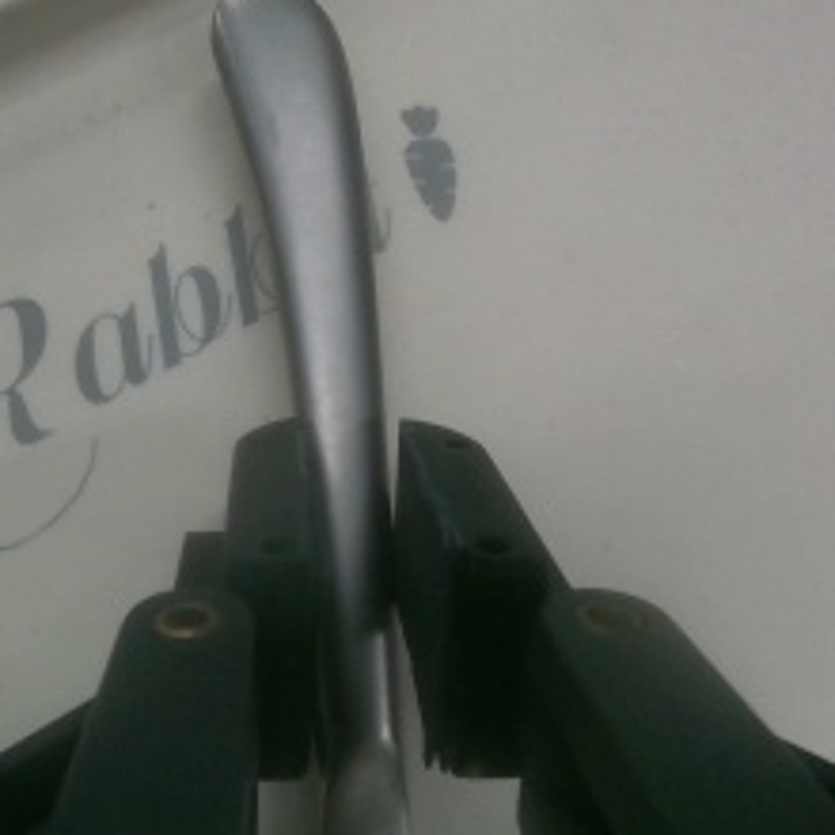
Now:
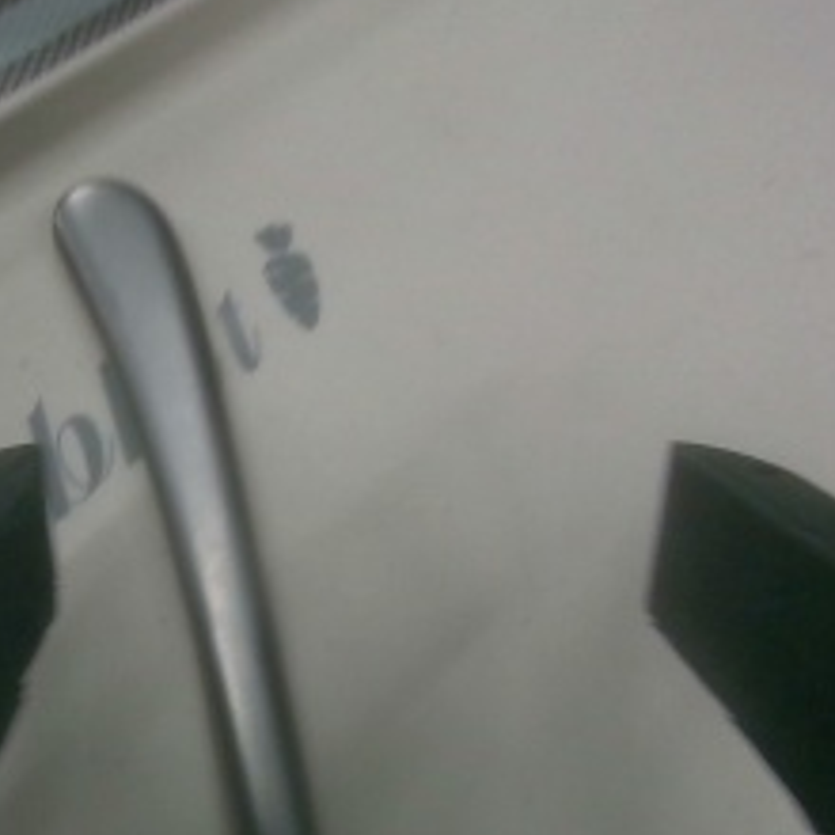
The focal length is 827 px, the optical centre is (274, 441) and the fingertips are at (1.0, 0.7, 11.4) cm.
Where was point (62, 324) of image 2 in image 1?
[193, 172]
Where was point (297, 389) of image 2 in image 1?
[420, 279]
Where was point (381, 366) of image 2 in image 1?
[505, 271]
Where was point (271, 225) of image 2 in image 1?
[418, 107]
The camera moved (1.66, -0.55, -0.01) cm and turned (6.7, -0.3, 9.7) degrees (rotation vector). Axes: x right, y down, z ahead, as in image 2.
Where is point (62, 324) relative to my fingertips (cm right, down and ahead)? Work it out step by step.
Match in image 1: (193, 172)
Lens distortion: small
Without the rotation = (193, 172) rotated by (-6.7, 0.3, -9.7) degrees = (165, 292)
Disparity in x = 165 - 62 = 103 px
Pixels from centre = 165 - 274 = -109 px
Depth = (focal length · move right - pixels from centre · move ahead) / disparity = (827 · 1.66 - (-109) · (-0.01)) / 103 = (1372.82 - 1.09) / 103 = 1371.73 / 103 = 13.3 cm
Right of the camera = (x - centre x) · depth / focal length = (62 - 274) · 13.3 / 827 = -3.4 cm
Down from the camera = (y - centre y) · depth / focal length = (324 - 441) · 13.3 / 827 = -1.9 cm
From the fingertips = (right, down, depth) - fingertips = (-3.4, -1.9, 13.3) - (1.0, 0.7, 11.4) = (-4.4, -2.6, 1.9) cm
Between the fingers? no
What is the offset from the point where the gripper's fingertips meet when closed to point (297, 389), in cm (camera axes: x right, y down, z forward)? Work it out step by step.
Match in image 1: (420, 279)
Lens distortion: small
Without the rotation = (420, 279) rotated by (-6.7, 0.3, -9.7) degrees = (401, 355)
Disparity in x = 401 - 297 = 104 px
Pixels from centre = 401 - 274 = 127 px
Depth = (focal length · move right - pixels from centre · move ahead) / disparity = (827 · 1.66 - 127 · (-0.01)) / 104 = (1372.82 - (-1.27)) / 104 = 1374.09 / 104 = 13.2 cm
Right of the camera = (x - centre x) · depth / focal length = (297 - 274) · 13.2 / 827 = 0.4 cm
Down from the camera = (y - centre y) · depth / focal length = (389 - 441) · 13.2 / 827 = -0.8 cm
From the fingertips = (right, down, depth) - fingertips = (0.4, -0.8, 13.2) - (1.0, 0.7, 11.4) = (-0.6, -1.5, 1.8) cm
Between the fingers? no
